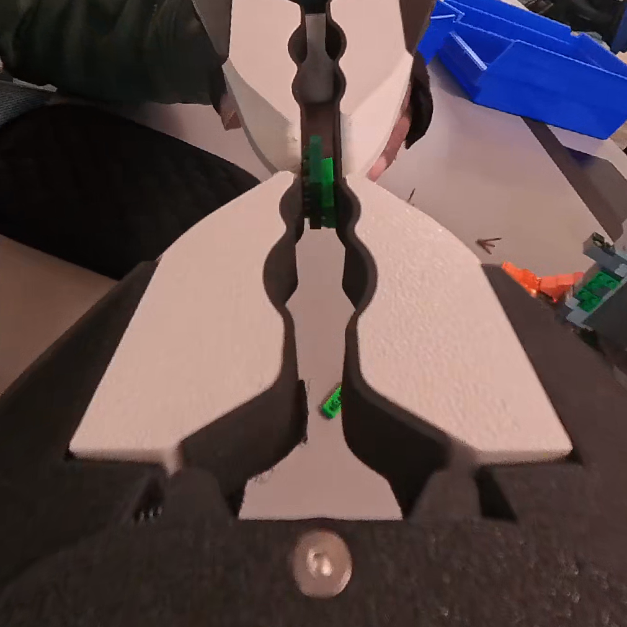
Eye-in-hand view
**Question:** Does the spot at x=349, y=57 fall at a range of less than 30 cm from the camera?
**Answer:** Yes

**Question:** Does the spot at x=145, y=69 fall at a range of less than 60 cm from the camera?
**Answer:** Yes

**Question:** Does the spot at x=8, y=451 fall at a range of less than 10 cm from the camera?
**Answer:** Yes

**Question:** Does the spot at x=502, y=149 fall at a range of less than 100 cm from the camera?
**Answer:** Yes

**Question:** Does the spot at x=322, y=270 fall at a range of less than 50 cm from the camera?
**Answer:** Yes

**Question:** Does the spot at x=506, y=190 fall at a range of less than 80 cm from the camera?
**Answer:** Yes

